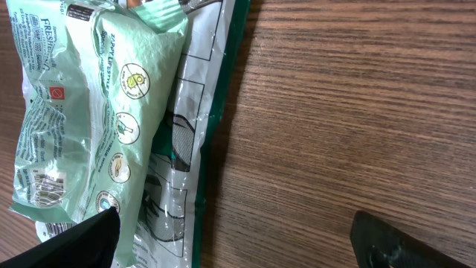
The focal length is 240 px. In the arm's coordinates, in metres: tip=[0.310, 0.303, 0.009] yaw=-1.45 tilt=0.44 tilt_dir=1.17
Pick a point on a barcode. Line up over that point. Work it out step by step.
Barcode: at (41, 182)
Going straight down, the gripper lands at: (252, 199)
Gap right in the image: about -0.104 m
Gap up in the image: about 0.003 m
Image right, in the arm's axes = (cos(yaw), sin(yaw)) = (cos(-1.45), sin(-1.45)) = (0.121, -0.993)
Image up, in the arm's axes = (-sin(yaw), cos(yaw)) = (0.993, 0.121)
Move = gap right * image right + gap up * image up = -0.104 * (0.121, -0.993) + 0.003 * (0.993, 0.121) = (-0.010, 0.104) m
Target = tip + move = (0.310, 0.303) + (-0.010, 0.104) = (0.300, 0.407) m
Distance to move = sqrt((-0.010)^2 + 0.104^2) = 0.104 m
Lined up to begin with (within 0.02 m)? 0.104 >= 0.02, so no
